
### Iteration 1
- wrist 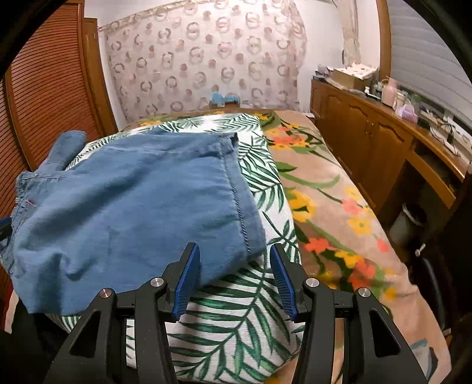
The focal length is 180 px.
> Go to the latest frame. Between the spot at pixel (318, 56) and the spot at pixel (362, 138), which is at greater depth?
the spot at pixel (318, 56)

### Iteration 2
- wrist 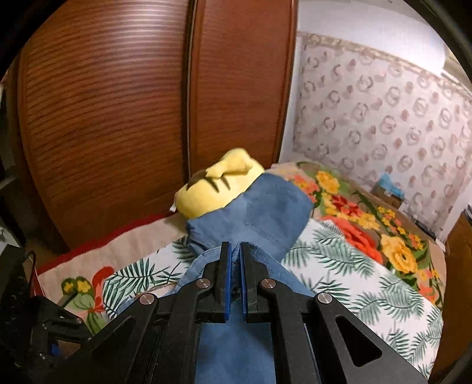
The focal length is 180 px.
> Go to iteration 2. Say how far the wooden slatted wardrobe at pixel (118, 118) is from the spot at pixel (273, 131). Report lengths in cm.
87 centimeters
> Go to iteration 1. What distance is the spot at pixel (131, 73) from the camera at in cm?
151 centimeters
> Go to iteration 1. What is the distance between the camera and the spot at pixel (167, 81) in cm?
164 centimeters
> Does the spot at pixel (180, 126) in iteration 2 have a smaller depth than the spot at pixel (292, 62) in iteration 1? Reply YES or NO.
YES
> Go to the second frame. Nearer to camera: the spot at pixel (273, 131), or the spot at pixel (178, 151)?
the spot at pixel (178, 151)
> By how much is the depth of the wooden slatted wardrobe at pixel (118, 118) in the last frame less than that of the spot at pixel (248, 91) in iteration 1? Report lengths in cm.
124 centimeters
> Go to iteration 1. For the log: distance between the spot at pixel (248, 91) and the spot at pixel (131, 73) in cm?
136 centimeters
